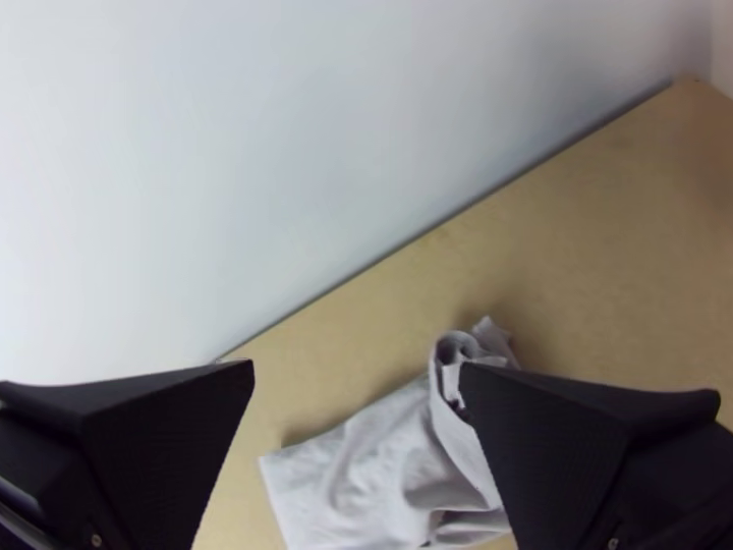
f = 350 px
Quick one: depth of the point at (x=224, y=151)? 12.1 in or so.
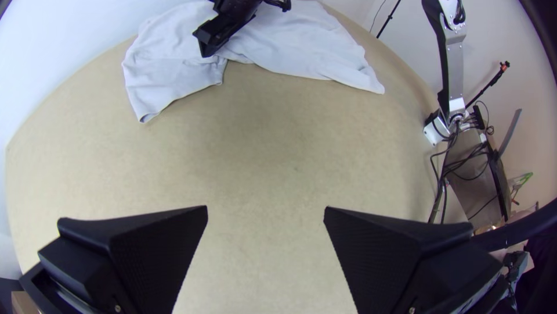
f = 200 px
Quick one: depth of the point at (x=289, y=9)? 9.0 in or so.
